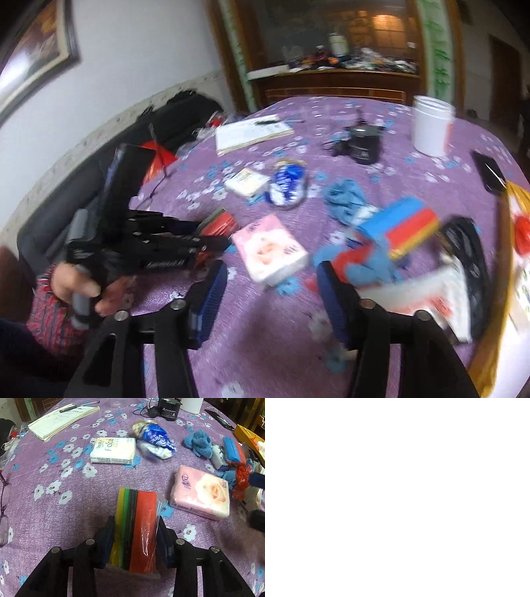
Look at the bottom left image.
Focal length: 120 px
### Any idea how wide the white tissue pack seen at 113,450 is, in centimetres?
6.3 cm.

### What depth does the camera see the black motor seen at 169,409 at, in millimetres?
243 mm.

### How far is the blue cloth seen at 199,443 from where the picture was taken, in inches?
6.8 in.

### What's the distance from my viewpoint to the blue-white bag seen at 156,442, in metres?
0.172 m.

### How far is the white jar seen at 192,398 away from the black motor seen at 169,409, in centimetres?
15.7 cm.

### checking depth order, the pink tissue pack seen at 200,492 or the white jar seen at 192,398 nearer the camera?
The pink tissue pack.

